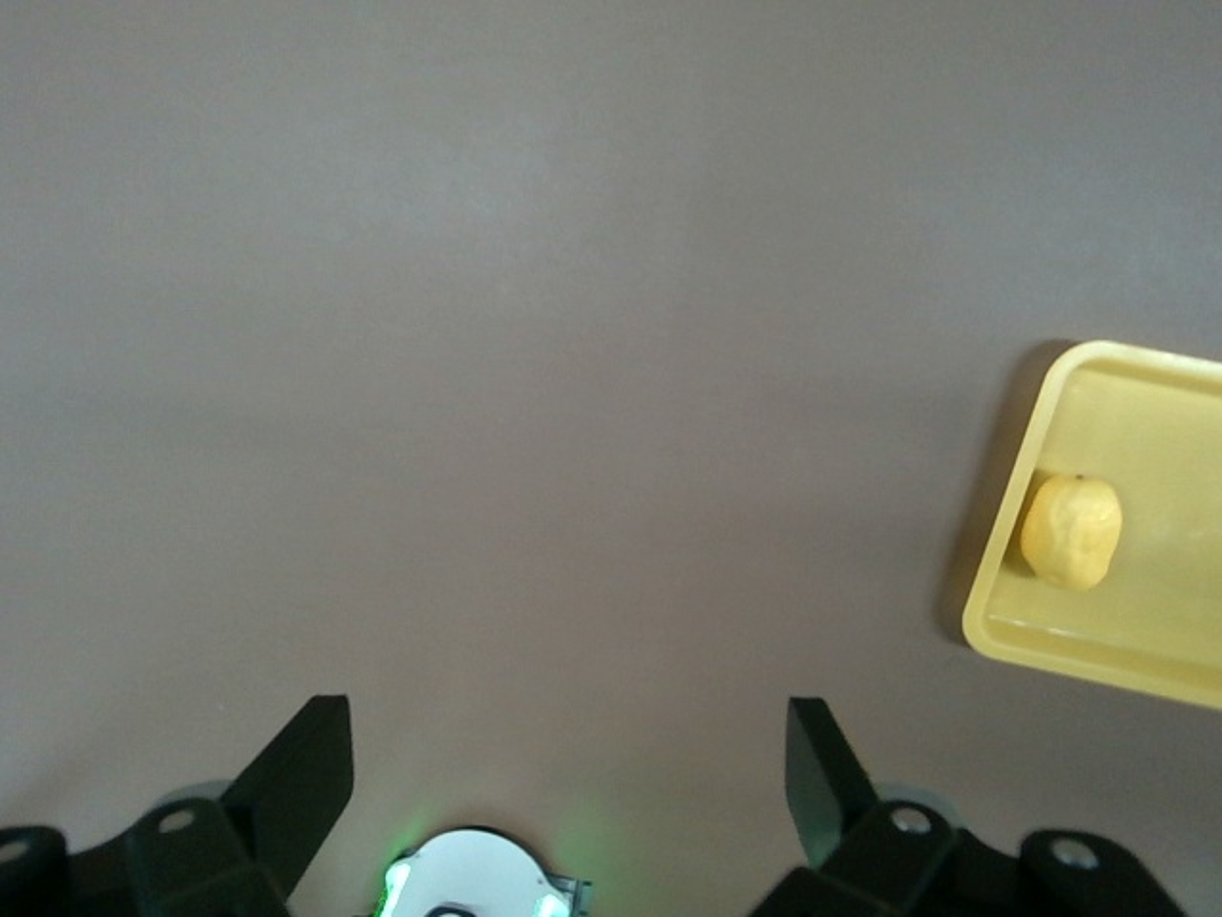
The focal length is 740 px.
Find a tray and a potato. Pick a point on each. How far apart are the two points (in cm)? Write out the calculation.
Tray: at (1146, 660), depth ≈ 59.9 cm
Potato: at (1070, 530), depth ≈ 55.6 cm
Difference in the image plane ≈ 14.2 cm
Depth difference = 59.9 - 55.6 = 4.3 cm
Distance = √(difference in the image plane² + depth difference²) = √(14.2² + 4.3²) = 14.8 cm
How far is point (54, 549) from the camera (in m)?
0.711
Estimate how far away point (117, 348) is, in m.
0.653
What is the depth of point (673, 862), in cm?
69.9
